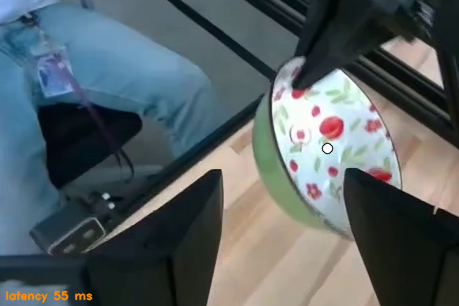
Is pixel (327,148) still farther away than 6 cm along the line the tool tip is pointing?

Yes

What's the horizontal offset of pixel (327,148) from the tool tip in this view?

4.0 cm to the right

